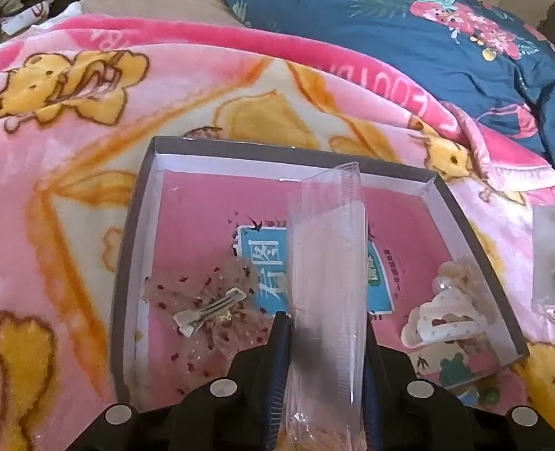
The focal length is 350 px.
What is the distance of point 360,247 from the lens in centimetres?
9.4

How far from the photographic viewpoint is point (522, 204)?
439 millimetres

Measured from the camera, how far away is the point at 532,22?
1717 mm

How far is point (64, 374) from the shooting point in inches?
6.93

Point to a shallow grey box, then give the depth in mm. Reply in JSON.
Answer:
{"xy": [136, 243], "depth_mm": 231}

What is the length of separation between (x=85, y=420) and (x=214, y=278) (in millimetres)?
128

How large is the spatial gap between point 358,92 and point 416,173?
6.87 inches

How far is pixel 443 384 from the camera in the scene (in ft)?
0.737

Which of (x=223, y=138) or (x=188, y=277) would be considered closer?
(x=188, y=277)

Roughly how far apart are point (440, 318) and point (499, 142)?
1.311 feet

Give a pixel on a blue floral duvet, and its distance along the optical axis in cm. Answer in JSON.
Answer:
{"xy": [433, 35], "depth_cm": 46.6}

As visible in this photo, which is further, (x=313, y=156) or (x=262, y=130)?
(x=262, y=130)

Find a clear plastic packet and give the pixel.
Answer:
(329, 276)

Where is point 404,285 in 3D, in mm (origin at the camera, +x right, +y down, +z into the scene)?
(109, 52, 281)

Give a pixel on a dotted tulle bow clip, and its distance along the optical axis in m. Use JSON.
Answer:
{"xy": [214, 313], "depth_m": 0.198}

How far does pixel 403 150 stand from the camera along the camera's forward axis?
0.424 metres

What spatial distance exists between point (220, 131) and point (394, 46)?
322 mm

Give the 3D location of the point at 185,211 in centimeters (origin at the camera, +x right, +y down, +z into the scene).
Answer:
(-7.8, -1.2, 28.5)

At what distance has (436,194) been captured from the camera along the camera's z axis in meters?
0.355

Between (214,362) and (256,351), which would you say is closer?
(256,351)

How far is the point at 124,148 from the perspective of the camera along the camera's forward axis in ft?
1.045
